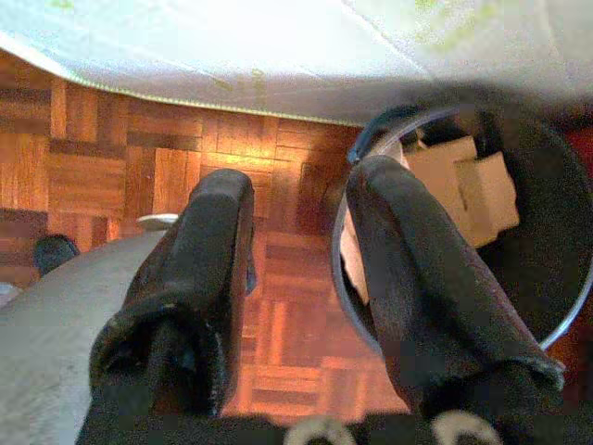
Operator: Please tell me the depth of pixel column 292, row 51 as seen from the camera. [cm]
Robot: 35.2 cm
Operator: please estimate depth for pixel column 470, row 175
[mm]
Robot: 491 mm
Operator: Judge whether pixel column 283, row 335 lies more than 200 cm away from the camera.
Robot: no
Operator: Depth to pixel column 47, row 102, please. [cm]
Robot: 60.3 cm
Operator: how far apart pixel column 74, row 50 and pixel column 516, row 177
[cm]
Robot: 55.0 cm
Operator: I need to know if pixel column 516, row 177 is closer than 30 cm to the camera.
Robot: no
